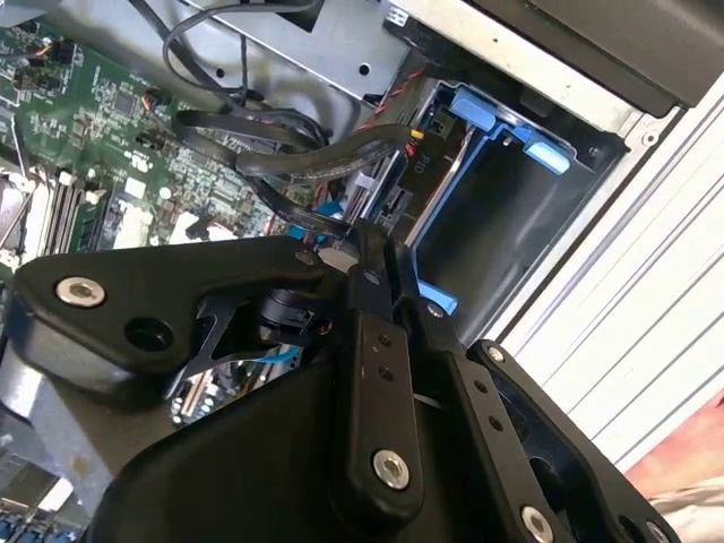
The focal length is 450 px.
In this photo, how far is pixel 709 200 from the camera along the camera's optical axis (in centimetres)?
30.9

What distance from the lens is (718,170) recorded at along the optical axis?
0.984 feet

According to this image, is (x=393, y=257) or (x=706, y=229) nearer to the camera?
(x=393, y=257)

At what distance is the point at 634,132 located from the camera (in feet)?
0.493

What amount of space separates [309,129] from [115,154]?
0.472ft

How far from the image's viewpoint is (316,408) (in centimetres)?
8.0

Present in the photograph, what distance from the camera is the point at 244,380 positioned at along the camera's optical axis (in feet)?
1.040

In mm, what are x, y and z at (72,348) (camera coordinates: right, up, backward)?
(-41, -11, -64)

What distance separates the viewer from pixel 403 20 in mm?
167

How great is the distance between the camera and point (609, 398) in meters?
0.386

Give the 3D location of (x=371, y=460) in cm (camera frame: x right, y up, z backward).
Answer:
(0.2, -2.8, -6.6)

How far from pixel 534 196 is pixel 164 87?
25.6 cm

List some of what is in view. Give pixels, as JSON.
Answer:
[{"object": "black disk wire", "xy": [273, 170]}]

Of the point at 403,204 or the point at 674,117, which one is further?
the point at 403,204

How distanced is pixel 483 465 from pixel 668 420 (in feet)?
1.376

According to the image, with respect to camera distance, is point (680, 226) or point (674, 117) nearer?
point (674, 117)

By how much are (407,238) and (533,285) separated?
5.5 centimetres

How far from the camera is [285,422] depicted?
7.4 cm
